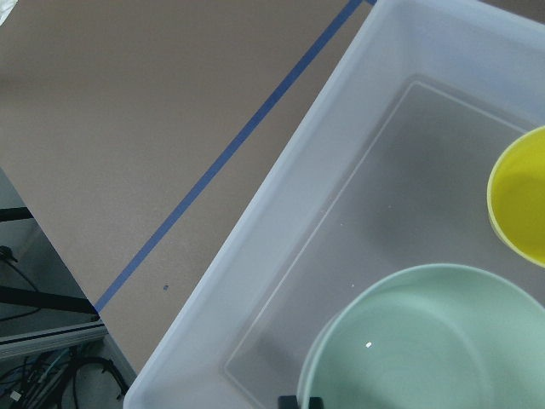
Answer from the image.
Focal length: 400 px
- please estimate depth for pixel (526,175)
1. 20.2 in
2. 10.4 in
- 2
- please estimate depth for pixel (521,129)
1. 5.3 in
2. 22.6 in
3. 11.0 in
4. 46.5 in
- 3
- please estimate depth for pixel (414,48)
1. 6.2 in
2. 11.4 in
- 2
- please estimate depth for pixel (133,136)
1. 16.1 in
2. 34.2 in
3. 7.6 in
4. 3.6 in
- 1
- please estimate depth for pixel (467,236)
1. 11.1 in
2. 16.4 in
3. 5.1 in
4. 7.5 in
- 1
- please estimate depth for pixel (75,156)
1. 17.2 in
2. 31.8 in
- 1
